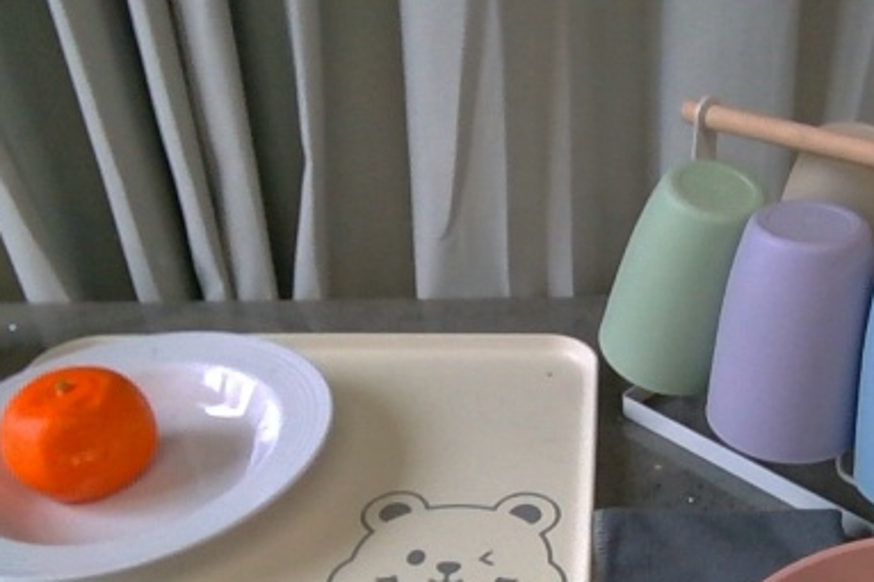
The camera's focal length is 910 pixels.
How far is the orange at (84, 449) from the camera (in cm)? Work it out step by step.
Physical size ≈ 7.2 cm
Endpoints: (46, 373), (106, 493)
Apparent size = √((106 - 46)² + (493 - 373)²) = 134 px
Depth = focal length · physical size / apparent size = 910 · 7.2 / 134 = 48.9 cm
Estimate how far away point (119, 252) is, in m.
0.706
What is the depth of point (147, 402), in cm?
50.6
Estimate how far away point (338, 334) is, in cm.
65.6
